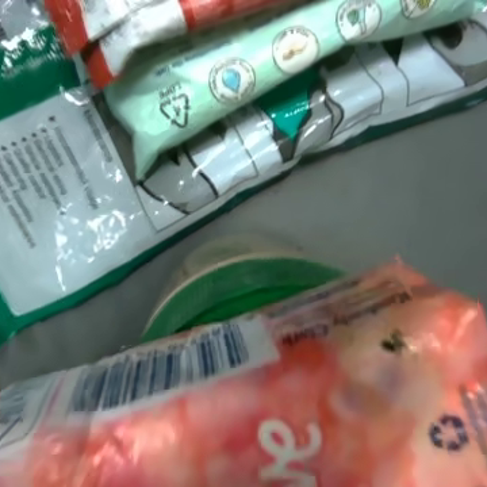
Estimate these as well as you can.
range to the pale green packet from gripper tips: 0.082 m
